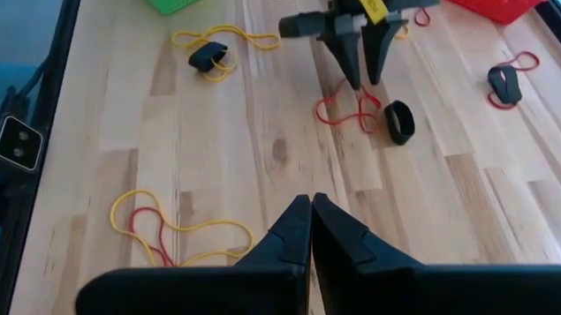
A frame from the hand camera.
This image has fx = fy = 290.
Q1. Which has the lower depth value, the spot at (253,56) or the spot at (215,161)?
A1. Depth-wise, of the spot at (253,56) and the spot at (215,161), the nearer is the spot at (215,161).

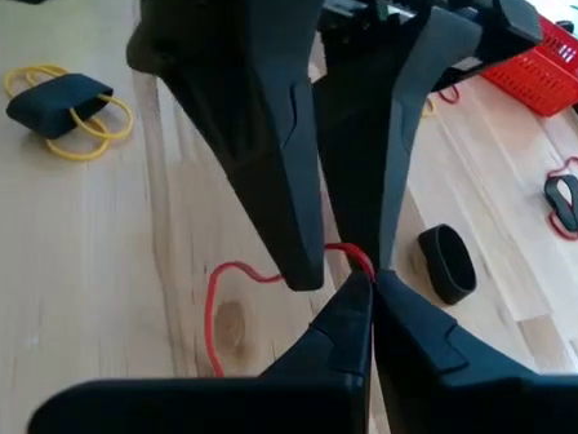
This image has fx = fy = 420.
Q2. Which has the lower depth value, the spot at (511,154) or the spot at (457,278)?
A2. Depth-wise, of the spot at (511,154) and the spot at (457,278), the nearer is the spot at (457,278).

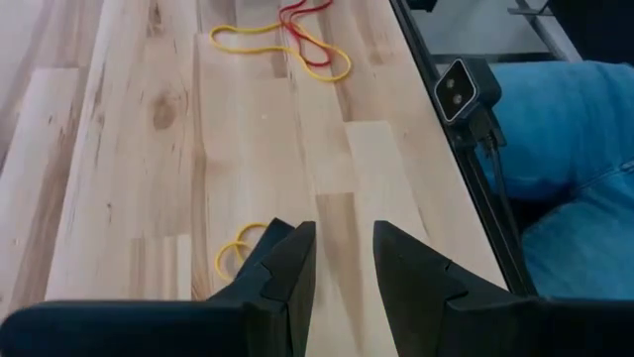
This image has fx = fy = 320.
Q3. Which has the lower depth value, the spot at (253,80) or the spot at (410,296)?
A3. Depth-wise, of the spot at (253,80) and the spot at (410,296), the nearer is the spot at (410,296).

